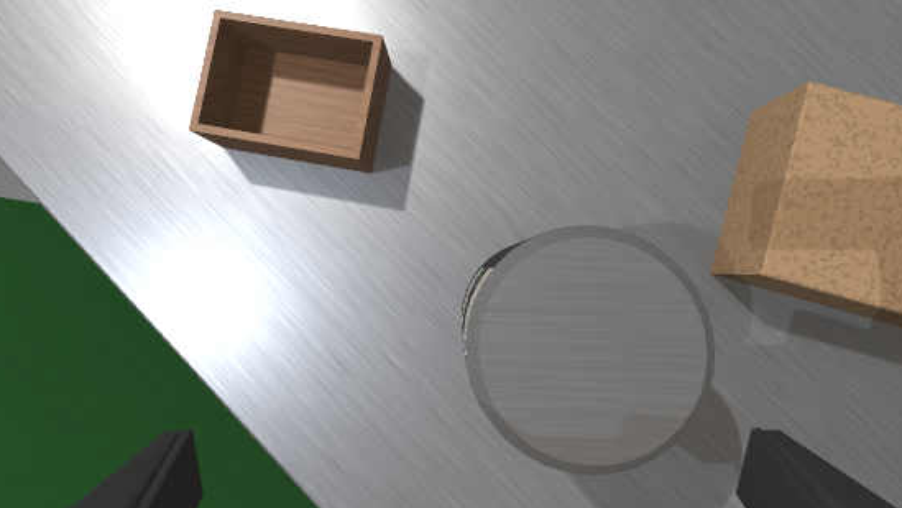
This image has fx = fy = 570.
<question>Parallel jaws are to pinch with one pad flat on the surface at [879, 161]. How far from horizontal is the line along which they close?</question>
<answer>90°</answer>
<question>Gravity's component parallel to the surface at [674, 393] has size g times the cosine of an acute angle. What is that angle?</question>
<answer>90°</answer>
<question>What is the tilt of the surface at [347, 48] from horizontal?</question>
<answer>90°</answer>
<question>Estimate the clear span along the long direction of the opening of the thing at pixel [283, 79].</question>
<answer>0.071m</answer>
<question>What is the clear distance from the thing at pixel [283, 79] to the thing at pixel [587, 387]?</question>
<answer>0.071m</answer>
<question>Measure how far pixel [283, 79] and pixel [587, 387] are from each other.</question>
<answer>0.209m</answer>
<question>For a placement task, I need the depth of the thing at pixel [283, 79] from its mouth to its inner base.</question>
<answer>0.034m</answer>
